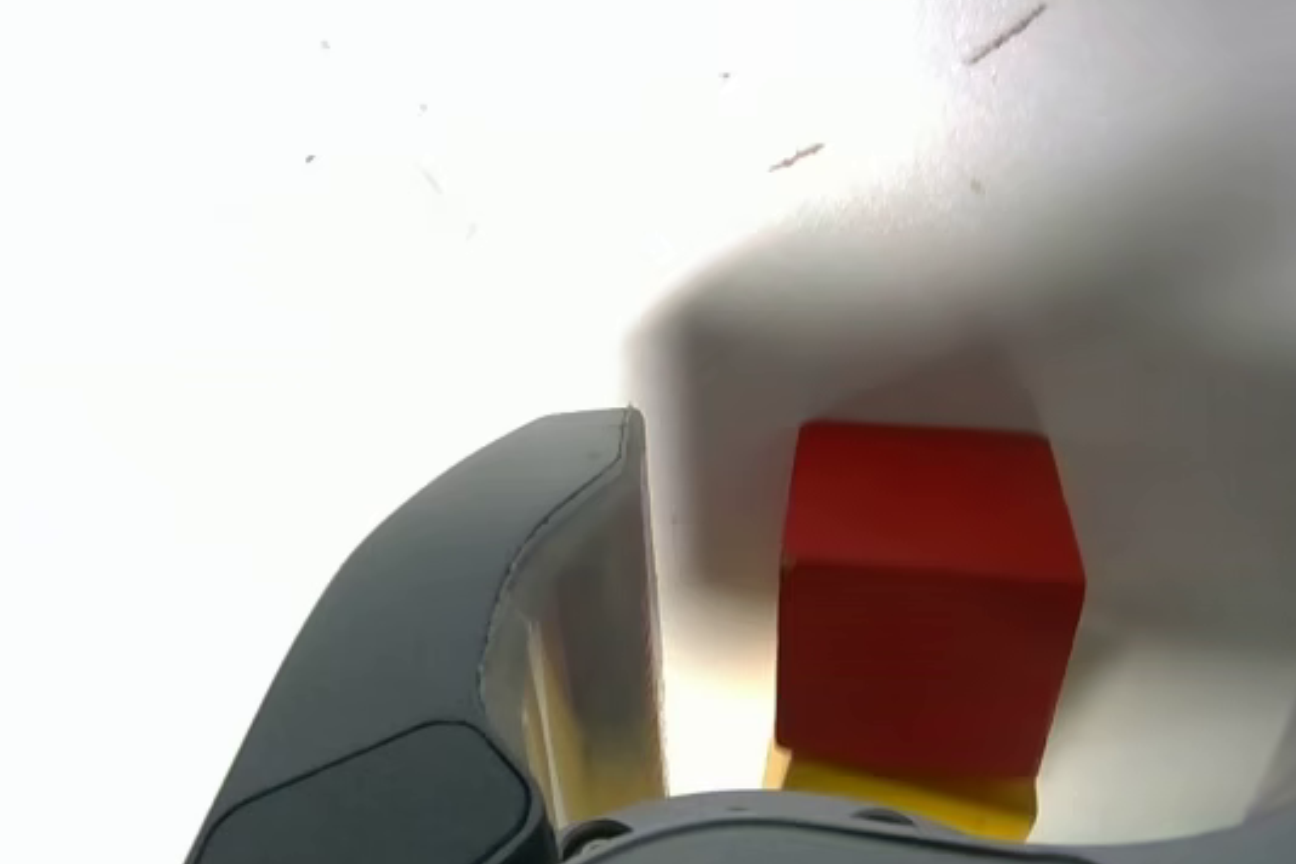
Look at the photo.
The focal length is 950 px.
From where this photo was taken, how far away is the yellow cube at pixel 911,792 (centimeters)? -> 14.9
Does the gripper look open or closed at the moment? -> Open
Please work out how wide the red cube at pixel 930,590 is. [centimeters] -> 4.0
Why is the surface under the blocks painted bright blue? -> The surface isn't blue; it is white with a few dark marks.
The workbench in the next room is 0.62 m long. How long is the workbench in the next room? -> 0.62 m
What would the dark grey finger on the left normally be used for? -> Gripping objects
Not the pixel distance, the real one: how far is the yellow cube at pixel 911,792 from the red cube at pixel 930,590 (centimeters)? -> 3.9
